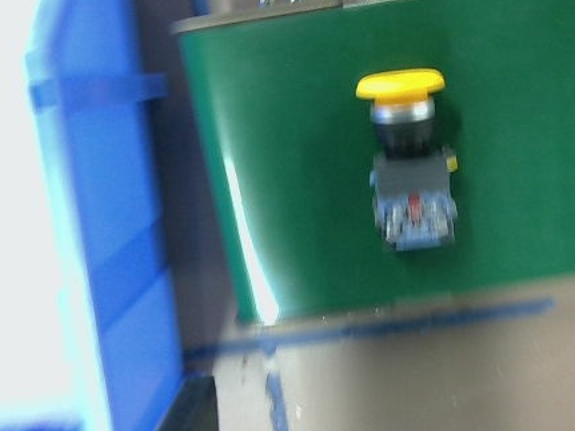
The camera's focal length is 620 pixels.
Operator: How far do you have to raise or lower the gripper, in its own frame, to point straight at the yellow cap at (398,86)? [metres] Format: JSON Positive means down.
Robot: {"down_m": -0.080}
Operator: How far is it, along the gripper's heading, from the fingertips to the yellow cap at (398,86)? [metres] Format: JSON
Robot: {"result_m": 0.127}
